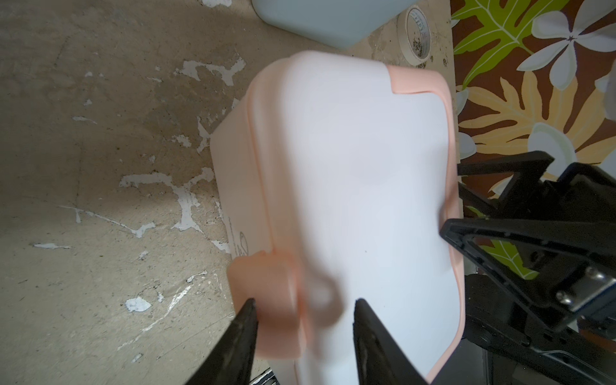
How much should the hand move in the plane normal to the approach direction to point right at the peach latch at column 263, row 293? Measure in inches. Answer in JSON. Positive means right and up.
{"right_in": -0.7, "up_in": 0.4}
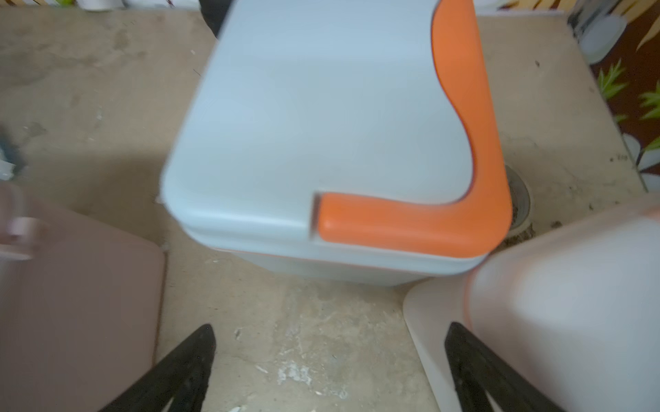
How much should the hand move in the plane normal to the approach direction to point right at the blue kit at column 321, row 124? Measure in inches. Answer in JSON. Positive means right and up.
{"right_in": -0.1, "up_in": 2.8}
